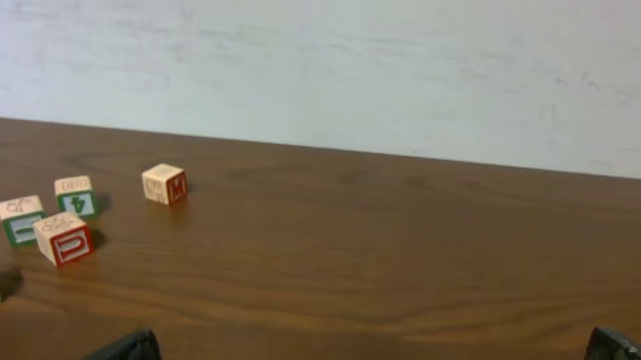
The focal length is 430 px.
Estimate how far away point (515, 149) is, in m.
0.619
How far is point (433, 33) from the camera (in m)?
0.540
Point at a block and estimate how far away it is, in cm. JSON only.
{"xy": [21, 211], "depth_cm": 36.3}
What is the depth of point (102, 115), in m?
0.586
